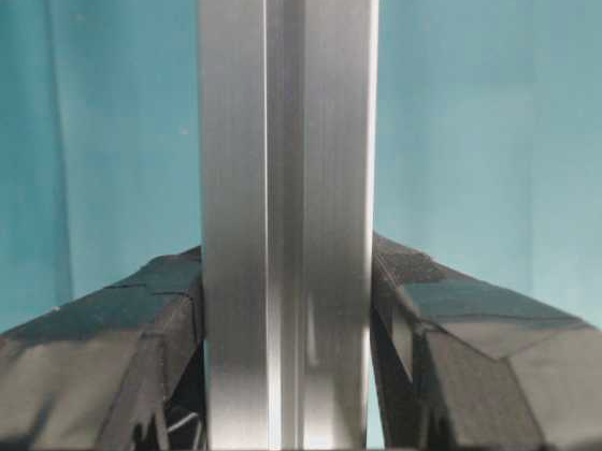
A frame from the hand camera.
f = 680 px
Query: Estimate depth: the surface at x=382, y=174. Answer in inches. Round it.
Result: I'd estimate 17 inches.
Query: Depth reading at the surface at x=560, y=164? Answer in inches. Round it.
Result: That's 17 inches.
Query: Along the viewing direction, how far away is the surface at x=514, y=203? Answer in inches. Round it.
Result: Looks like 17 inches.
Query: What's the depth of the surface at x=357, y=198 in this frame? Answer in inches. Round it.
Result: I'd estimate 5 inches.
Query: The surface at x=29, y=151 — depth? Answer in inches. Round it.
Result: 16 inches from the camera.
